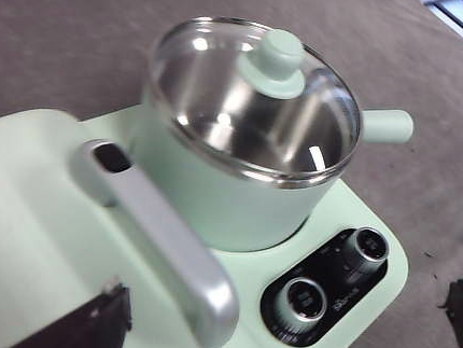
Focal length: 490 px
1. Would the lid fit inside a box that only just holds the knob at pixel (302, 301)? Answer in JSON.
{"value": "no"}
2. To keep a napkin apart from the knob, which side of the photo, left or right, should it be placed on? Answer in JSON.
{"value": "left"}
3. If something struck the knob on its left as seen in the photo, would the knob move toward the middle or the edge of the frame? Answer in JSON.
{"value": "the edge"}
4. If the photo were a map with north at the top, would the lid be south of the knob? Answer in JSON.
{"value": "no"}
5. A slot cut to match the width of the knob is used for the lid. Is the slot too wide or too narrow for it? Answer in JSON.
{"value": "too narrow"}
